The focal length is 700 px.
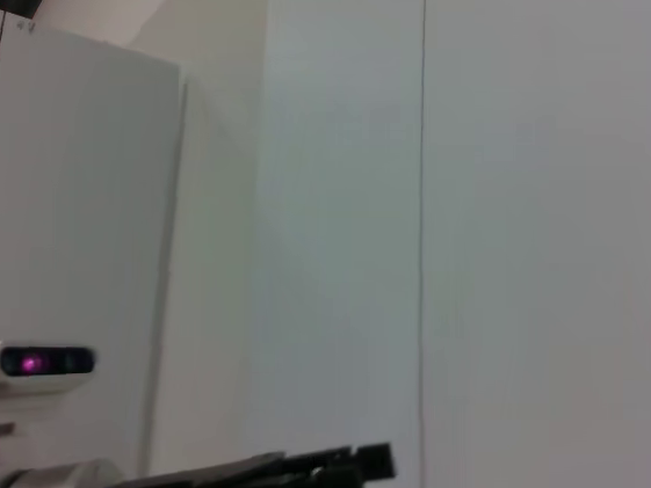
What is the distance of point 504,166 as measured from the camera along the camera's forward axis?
664 millimetres

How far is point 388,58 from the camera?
32.71 inches

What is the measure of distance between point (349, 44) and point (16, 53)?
2.228 feet

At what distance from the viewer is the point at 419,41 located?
31.05 inches

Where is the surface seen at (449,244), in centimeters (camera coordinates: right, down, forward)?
(12.5, 0.0, 70.7)

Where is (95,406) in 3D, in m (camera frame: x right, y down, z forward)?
(-0.401, 0.284, 1.237)

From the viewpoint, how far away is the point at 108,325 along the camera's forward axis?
4.154 feet

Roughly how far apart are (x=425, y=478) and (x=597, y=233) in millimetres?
292

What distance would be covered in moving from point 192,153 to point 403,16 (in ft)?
1.893

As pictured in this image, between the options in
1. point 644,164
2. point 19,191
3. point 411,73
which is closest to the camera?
point 644,164

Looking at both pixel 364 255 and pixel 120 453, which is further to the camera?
pixel 120 453

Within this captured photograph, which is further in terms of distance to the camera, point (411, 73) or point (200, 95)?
point (200, 95)

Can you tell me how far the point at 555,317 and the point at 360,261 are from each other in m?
0.278

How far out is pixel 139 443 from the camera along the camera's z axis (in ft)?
4.140

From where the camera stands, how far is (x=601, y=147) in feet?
1.913

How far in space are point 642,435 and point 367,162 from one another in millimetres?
438

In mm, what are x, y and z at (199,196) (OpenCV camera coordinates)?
(-220, -83, 1225)

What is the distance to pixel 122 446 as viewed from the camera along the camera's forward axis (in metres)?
1.247

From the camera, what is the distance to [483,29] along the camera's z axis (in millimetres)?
711

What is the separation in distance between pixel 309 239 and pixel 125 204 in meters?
0.528

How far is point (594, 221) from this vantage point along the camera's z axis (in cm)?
57.8

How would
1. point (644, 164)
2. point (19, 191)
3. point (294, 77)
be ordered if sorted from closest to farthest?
point (644, 164), point (294, 77), point (19, 191)

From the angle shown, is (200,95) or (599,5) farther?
(200,95)
